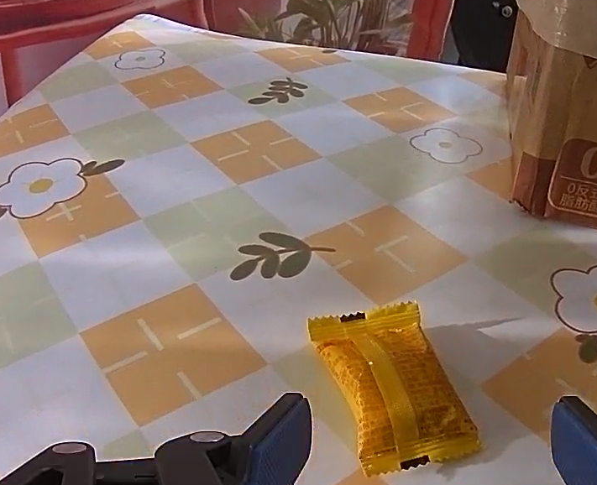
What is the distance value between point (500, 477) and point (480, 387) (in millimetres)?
40

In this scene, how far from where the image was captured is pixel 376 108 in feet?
1.33

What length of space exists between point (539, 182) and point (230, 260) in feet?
0.51

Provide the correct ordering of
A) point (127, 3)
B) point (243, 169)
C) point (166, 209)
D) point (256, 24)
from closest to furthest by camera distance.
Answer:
point (166, 209) < point (243, 169) < point (127, 3) < point (256, 24)

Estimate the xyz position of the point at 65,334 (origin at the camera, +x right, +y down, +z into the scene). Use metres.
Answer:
(-0.098, 0.036, 0.246)

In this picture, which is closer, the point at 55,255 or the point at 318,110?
the point at 55,255

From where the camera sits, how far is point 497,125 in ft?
1.29

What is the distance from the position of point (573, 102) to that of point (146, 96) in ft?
0.91

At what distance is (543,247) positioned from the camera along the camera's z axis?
29.4cm

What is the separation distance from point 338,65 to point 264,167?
16.1cm

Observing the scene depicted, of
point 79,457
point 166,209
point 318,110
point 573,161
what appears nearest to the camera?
point 79,457

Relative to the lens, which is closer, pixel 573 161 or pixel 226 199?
pixel 573 161

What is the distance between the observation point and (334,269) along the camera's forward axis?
27.9 centimetres

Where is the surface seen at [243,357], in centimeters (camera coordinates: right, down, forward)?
(-2.2, 4.4, 23.9)

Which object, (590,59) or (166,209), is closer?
(590,59)

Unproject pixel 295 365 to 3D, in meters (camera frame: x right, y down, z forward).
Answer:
(-0.002, 0.046, 0.237)

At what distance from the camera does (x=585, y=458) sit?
101 millimetres

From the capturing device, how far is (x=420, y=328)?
23.9 centimetres

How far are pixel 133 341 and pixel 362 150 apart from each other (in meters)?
0.18

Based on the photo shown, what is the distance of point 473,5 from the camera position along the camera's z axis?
134.4cm

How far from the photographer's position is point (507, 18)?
4.160 feet

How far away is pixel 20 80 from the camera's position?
0.72 meters

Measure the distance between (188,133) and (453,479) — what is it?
10.10 inches
